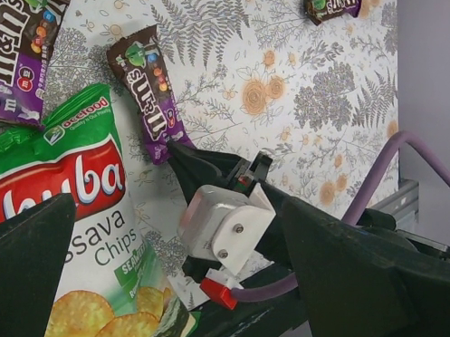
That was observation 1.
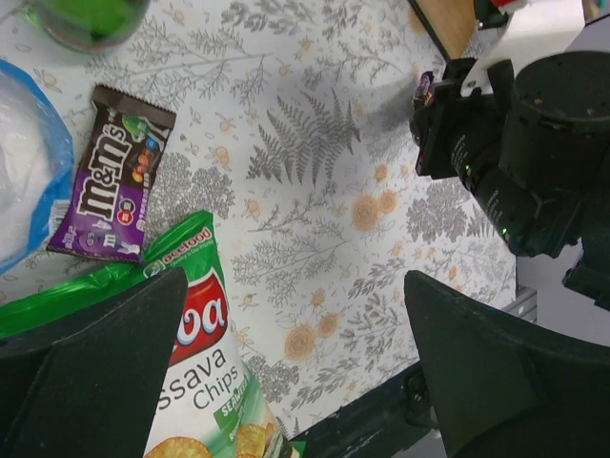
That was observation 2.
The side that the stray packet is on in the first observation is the left.
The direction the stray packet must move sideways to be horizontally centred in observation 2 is right.
